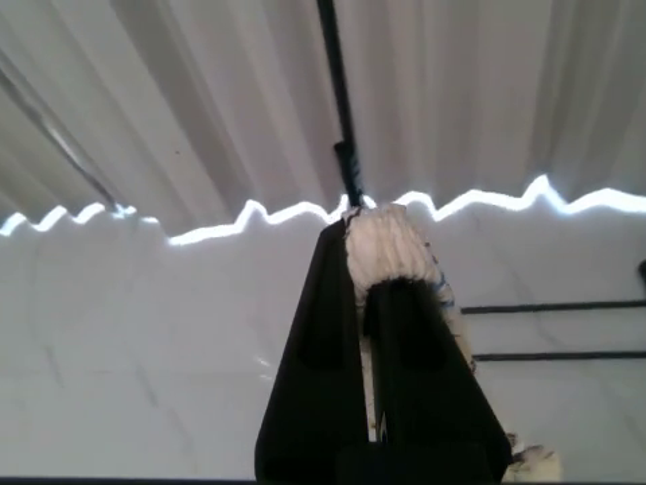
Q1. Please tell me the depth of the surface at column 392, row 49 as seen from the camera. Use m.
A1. 1.109

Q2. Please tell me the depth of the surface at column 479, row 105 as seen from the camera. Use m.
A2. 1.234

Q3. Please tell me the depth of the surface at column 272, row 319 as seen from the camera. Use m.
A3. 1.371

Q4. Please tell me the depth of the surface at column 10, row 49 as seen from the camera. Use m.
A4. 1.144

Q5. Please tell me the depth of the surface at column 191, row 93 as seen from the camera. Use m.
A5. 1.248

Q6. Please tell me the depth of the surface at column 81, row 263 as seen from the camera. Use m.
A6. 1.616

